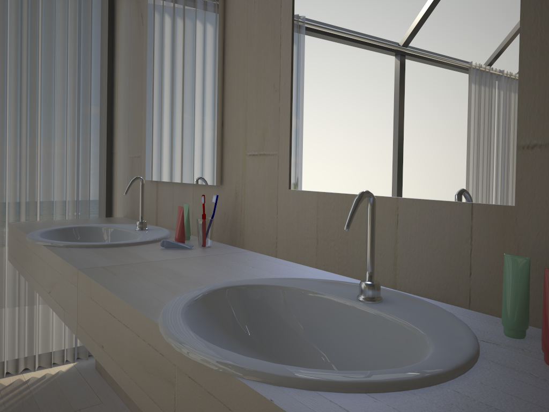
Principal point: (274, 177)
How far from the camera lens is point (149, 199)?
221cm

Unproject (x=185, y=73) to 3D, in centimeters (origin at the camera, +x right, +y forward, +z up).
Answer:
(-35, 187, 41)

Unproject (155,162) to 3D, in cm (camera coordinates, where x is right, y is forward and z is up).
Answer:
(-53, 210, 7)

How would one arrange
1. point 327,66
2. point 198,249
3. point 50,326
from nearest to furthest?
point 327,66 → point 198,249 → point 50,326

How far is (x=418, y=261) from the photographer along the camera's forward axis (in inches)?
39.9

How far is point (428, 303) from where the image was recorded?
0.90 m

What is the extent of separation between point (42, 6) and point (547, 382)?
2.55 metres

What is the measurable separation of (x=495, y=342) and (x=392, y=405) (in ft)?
0.97

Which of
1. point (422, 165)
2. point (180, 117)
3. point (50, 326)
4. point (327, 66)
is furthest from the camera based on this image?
point (50, 326)

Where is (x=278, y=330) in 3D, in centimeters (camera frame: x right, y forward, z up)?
(1, 101, -33)

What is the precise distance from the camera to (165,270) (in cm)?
123

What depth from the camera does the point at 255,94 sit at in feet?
4.97

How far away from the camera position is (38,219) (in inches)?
92.4

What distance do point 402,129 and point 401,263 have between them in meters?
0.30

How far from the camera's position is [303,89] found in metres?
1.33

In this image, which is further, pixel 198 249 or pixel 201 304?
pixel 198 249

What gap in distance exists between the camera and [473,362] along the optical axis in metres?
0.65

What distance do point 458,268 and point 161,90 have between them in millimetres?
1510

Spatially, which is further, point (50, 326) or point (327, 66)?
point (50, 326)

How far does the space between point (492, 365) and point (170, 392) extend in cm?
49

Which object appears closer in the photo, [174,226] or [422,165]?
[422,165]

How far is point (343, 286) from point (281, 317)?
15 cm

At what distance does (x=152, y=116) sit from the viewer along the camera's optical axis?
6.98 feet
